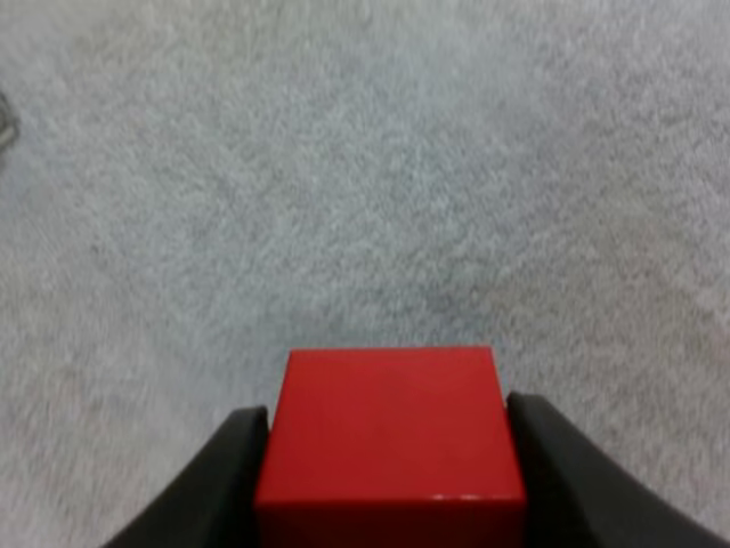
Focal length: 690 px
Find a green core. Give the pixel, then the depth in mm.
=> This photo doesn't show any green core.
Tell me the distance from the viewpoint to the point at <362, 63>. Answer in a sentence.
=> I'd estimate 271 millimeters.
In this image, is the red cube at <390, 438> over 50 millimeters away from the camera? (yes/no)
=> Yes.
